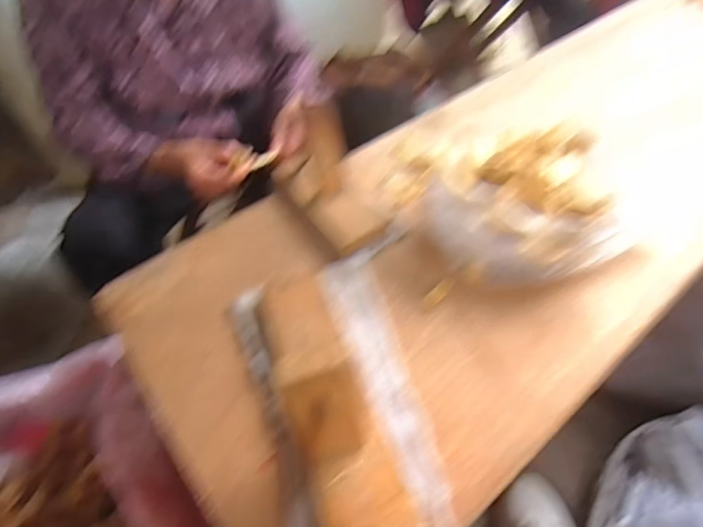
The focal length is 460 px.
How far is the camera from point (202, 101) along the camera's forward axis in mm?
775

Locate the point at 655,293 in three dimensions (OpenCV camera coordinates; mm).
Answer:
(280, 28, 424)

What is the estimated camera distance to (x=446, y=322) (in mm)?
418

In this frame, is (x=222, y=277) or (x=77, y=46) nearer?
(x=222, y=277)

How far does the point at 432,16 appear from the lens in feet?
4.831

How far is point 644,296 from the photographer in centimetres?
42.4

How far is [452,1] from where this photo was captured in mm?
1439

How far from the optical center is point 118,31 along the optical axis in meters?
0.681

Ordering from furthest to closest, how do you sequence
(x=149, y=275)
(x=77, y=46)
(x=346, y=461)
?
1. (x=77, y=46)
2. (x=149, y=275)
3. (x=346, y=461)

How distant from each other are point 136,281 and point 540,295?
1.341ft

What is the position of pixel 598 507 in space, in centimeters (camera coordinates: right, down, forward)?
(36.8, 36.2, 69.2)

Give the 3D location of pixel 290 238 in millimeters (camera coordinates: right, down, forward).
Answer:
(-68, -28, 512)

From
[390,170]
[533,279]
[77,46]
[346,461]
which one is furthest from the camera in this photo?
[77,46]

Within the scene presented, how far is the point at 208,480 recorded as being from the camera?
1.106ft

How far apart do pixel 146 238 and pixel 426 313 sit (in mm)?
498

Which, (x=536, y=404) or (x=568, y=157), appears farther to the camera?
(x=568, y=157)

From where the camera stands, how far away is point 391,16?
158.4 centimetres

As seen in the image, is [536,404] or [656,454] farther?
[656,454]

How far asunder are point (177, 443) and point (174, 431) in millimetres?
10

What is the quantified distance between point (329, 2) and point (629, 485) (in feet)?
5.327

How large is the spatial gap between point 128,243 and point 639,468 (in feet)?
2.627

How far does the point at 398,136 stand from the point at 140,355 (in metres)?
0.430

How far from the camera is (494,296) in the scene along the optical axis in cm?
43.0
